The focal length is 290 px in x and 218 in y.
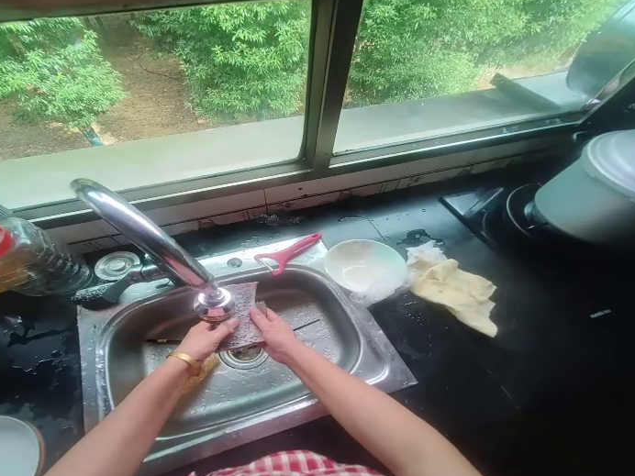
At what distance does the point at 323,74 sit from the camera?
42.8 centimetres

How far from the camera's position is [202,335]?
376mm

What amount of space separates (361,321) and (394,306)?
0.249ft

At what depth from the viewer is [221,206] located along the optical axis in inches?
23.61

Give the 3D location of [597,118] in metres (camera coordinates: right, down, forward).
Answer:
(0.623, -0.349, 0.768)

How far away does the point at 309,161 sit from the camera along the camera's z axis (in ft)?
1.908

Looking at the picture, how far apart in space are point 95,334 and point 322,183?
58.8cm

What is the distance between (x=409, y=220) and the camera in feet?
2.309

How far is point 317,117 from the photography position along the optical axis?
1.610ft

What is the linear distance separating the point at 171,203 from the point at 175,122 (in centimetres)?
746.1

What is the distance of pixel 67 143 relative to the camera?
18.905ft

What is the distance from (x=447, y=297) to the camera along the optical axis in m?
0.538

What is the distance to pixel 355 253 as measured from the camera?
0.579 metres

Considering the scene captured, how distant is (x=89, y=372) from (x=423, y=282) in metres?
0.625

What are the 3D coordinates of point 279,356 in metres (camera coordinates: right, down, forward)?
(-0.054, 0.228, 0.395)

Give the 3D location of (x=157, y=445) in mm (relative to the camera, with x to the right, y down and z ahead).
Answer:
(-232, 401, 356)

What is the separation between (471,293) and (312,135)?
46.9 centimetres

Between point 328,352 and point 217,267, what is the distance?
328 mm
